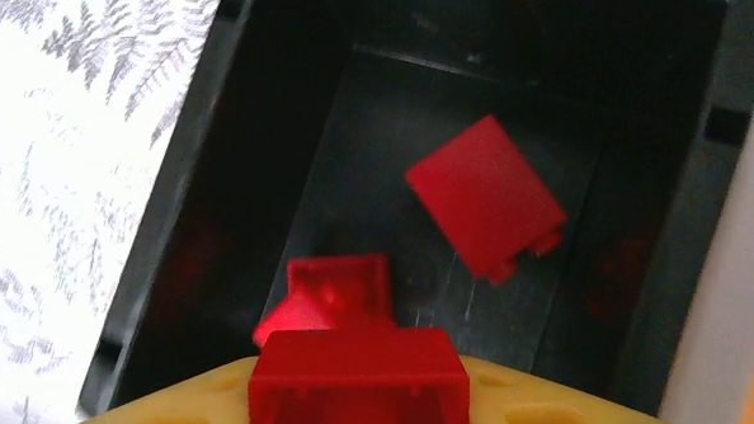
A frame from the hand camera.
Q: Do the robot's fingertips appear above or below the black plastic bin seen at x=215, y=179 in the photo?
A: below
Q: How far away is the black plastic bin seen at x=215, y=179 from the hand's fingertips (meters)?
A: 0.066
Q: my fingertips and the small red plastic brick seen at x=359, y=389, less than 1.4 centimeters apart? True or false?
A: false
